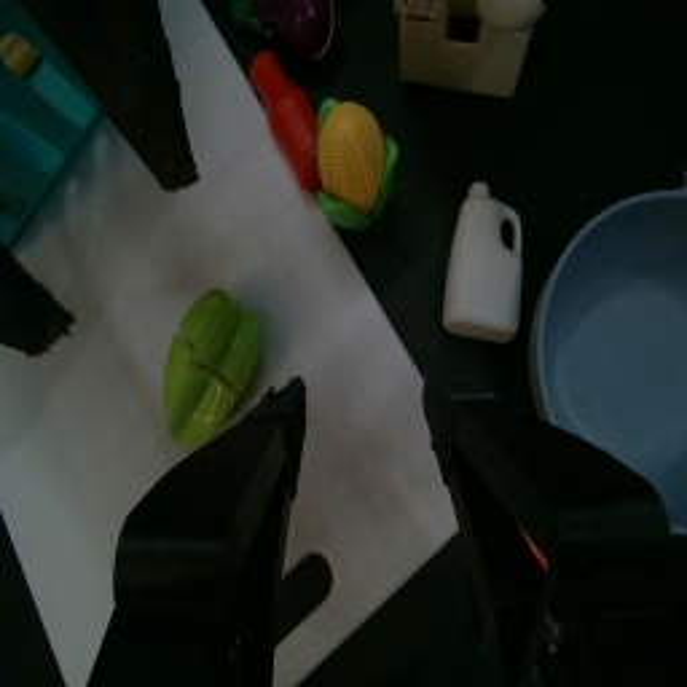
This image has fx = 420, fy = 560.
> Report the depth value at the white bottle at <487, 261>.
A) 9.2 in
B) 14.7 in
A)
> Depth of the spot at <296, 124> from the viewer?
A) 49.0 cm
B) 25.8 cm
B)
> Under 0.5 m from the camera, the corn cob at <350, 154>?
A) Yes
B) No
A)
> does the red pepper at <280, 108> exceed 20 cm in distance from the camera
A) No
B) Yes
B)
